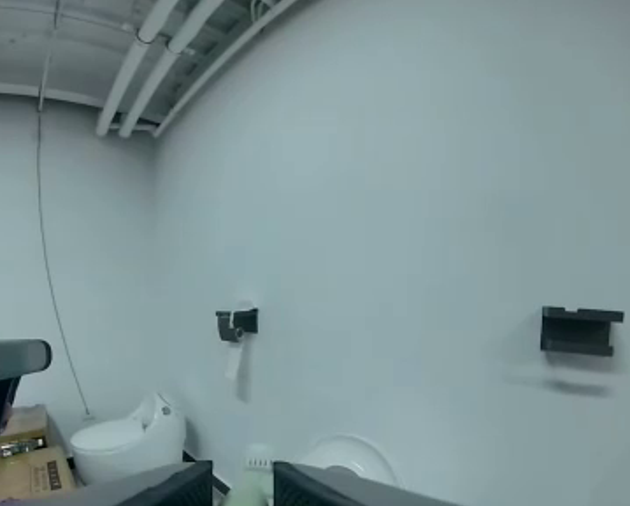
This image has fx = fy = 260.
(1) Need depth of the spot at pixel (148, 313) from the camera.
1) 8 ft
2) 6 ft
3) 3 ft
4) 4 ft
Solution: 2) 6 ft
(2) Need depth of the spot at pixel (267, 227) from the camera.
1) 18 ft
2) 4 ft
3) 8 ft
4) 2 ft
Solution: 2) 4 ft
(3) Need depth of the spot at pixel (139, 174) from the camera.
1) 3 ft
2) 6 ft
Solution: 2) 6 ft
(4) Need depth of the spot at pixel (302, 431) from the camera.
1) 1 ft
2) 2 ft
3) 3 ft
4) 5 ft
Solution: 3) 3 ft
